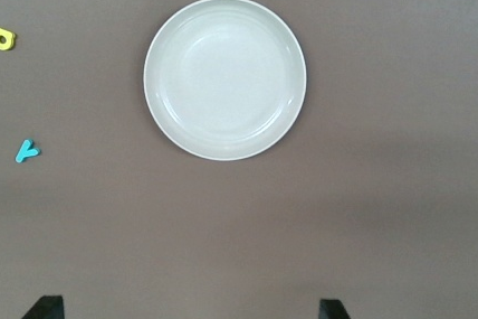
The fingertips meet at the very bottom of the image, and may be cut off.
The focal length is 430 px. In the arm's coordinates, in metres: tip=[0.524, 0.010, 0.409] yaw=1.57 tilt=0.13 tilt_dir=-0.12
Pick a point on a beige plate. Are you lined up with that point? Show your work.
Beige plate: at (225, 78)
Where the gripper would land: (216, 120)
Offset right in the image ≈ 0.011 m
Offset up in the image ≈ 0.052 m
Image right, in the arm's axes = (cos(yaw), sin(yaw)) = (cos(1.57), sin(1.57)) = (0.001, 1.000)
Image up, in the arm's axes = (-sin(yaw), cos(yaw)) = (-1.000, 0.001)
Move = offset right × image right + offset up × image up = 0.011 × (0.001, 1.000) + 0.052 × (-1.000, 0.001) = (-0.052, 0.011) m
New position = tip + move = (0.524, 0.010) + (-0.052, 0.011) = (0.472, 0.021) m
Length of the move = √((-0.052)² + 0.011²) = 0.053 m
Lined up (within 0.02 m)? 0.053 ≥ 0.02, so no
